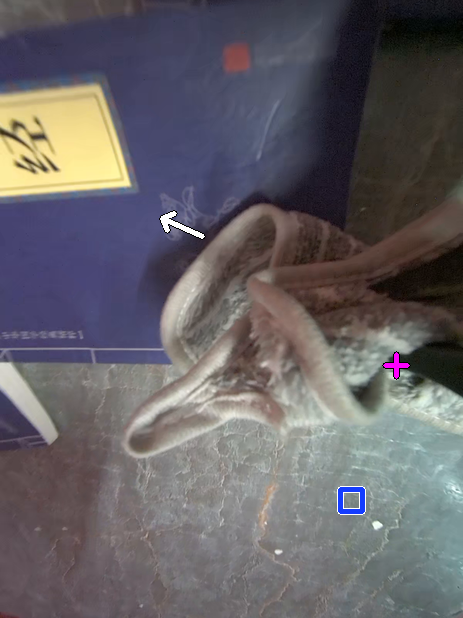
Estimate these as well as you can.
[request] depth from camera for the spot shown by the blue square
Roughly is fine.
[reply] 18 cm, roughly.
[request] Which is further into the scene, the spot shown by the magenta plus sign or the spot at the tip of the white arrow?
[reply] The spot at the tip of the white arrow is the farther one.
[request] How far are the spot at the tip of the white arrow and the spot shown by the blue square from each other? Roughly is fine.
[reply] ~21 cm
